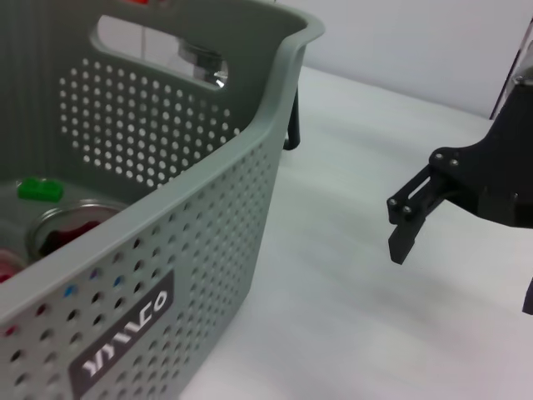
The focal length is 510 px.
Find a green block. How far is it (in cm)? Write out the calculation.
Pixel: (38, 188)
Edges: (18, 187), (62, 192)
Apparent size = √((62 - 18)² + (192 - 187)²) = 44 px
Physical size ≈ 3.4 cm
Distance = focal length × physical size / apparent size = 510 × 3.4 / 44 = 39.4 cm
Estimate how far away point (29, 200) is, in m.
0.41
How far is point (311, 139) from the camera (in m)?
0.60
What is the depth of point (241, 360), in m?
0.31
